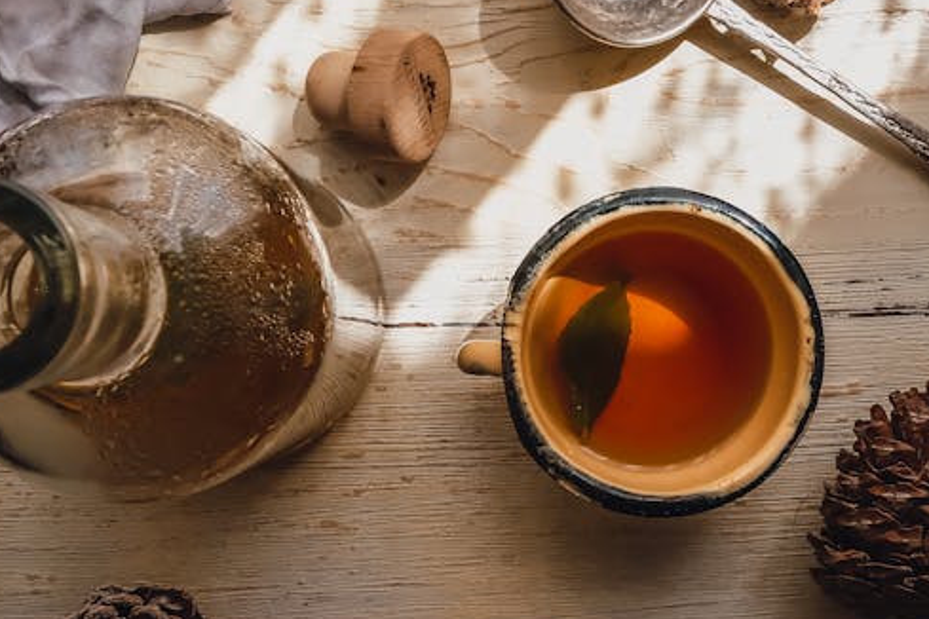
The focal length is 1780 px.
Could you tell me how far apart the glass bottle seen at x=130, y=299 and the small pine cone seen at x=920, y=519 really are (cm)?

23.9 centimetres.

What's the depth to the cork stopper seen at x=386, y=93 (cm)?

51.5 centimetres.

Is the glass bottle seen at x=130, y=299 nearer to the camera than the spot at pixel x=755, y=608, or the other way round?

The glass bottle seen at x=130, y=299.

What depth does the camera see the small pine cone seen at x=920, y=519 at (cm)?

50.8 centimetres.

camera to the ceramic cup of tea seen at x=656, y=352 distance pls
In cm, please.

51.8 centimetres.

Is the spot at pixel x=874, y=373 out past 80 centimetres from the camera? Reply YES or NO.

NO.

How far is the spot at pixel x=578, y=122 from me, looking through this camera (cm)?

55.1 centimetres.

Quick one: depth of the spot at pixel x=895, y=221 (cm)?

55.3 centimetres.

